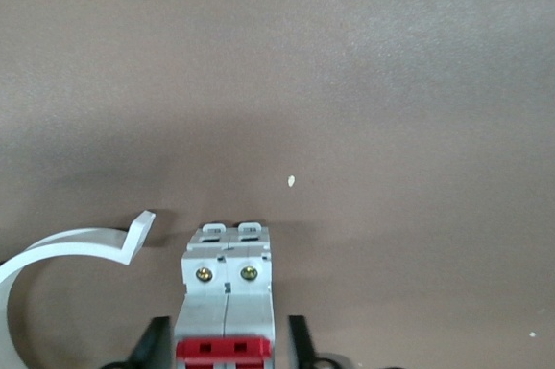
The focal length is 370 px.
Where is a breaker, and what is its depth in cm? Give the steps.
Position in the image: (224, 331)
Endpoints: (175, 326), (274, 324)
Size in pixels = sqrt((274 - 175)^2 + (326 - 324)^2) = 99 px
Actual size: about 3.5 cm
Distance from the camera = focal length * actual size / size in pixels = 370 * 3.5 / 99 = 13.1 cm
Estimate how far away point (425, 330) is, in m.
0.200
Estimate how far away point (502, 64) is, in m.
0.164
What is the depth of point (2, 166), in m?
0.180
